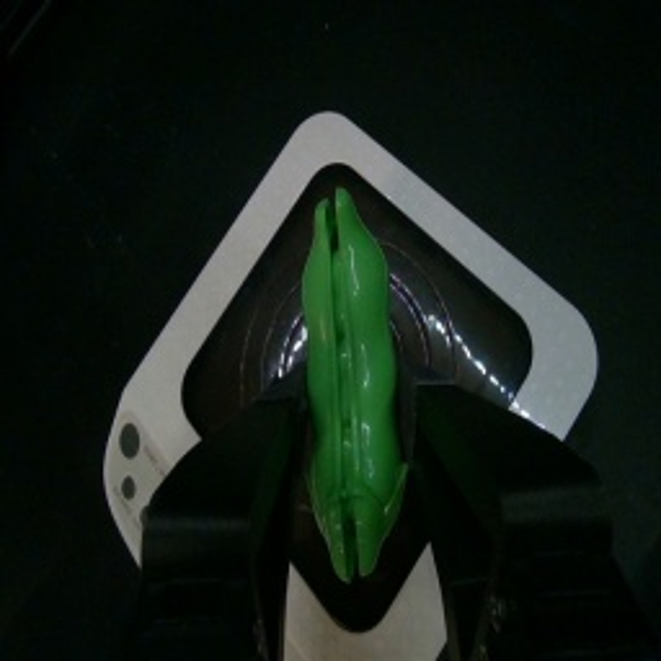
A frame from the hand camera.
> What distance is there between the stove at <246, 298> and the point at <316, 140>? Tell me briefly.
Straight line: 6.2 centimeters.
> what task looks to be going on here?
The gripper is picking up or placing a green pod-shaped object over a glossy black panel with a white frame.
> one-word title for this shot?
Grasp
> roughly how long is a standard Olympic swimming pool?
An Olympic swimming pool is 50 metres long.
> Along the viewing direction, how far away is the stove at <246, 298>? Tell me briefly.
18.0 centimeters from the camera.
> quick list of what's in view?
green pod-shaped object, black gripper jaws, white-framed black panel, dark surface
> Ranking the point at <636, 127> and the point at <140, 140> by distance from the camera, which comes out farther? Tell me briefly.
The point at <140, 140> is deeper.
> How much distance separates the camera from the point at <316, 140>? Tell me briefly.
It's about 18.3 centimeters away.
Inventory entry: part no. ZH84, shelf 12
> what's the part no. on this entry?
ZH84
